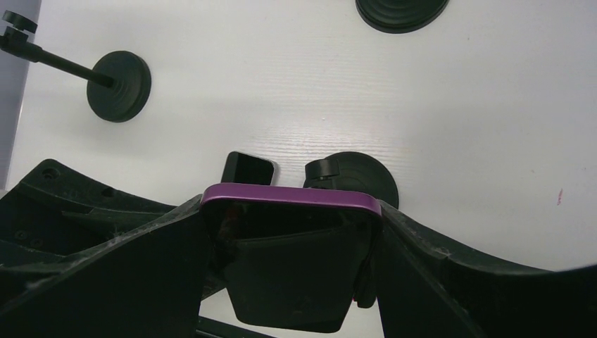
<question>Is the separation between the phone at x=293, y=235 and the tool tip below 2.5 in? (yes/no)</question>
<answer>yes</answer>
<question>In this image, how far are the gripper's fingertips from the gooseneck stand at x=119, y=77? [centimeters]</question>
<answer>43.5 cm</answer>
